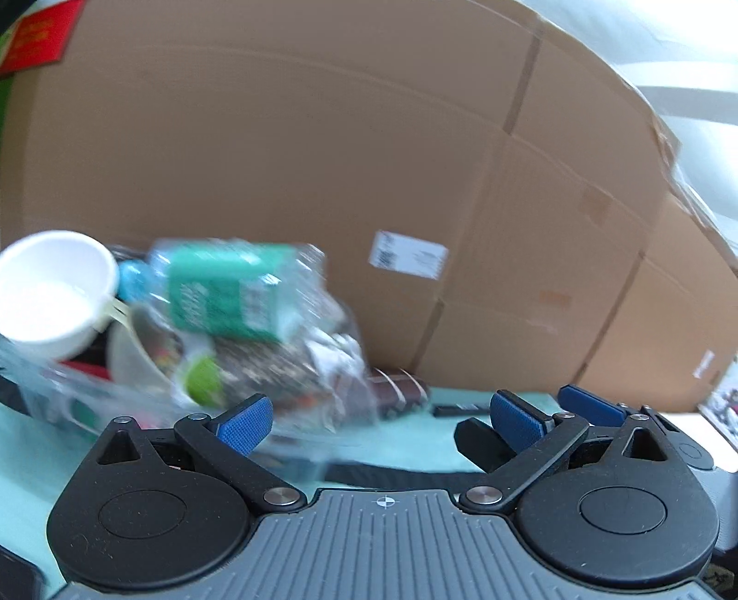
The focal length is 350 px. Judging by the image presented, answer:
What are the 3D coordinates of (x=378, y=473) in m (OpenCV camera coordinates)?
(-0.008, 0.162, 0.322)

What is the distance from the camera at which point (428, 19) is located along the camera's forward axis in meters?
0.26

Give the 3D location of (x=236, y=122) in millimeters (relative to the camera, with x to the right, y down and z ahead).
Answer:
(-153, -193, 290)

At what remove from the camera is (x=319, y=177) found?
335 mm

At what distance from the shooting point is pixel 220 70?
25.9 centimetres

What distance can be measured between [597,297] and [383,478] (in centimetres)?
42.3

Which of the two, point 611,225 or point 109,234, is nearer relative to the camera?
point 109,234

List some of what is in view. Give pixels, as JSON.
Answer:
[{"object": "teal table", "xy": [28, 457]}, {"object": "white cup", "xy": [55, 290]}]

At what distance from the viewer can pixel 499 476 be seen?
66mm

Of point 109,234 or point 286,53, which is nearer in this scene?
point 286,53

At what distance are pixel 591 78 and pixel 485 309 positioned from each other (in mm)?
354

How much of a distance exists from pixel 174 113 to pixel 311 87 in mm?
150

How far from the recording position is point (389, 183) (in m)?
0.35

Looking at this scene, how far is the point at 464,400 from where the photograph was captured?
492mm

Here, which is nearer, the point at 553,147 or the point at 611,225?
the point at 553,147

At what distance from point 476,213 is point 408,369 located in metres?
0.23

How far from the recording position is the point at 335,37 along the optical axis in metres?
0.26

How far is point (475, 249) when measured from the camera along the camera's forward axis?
404 mm
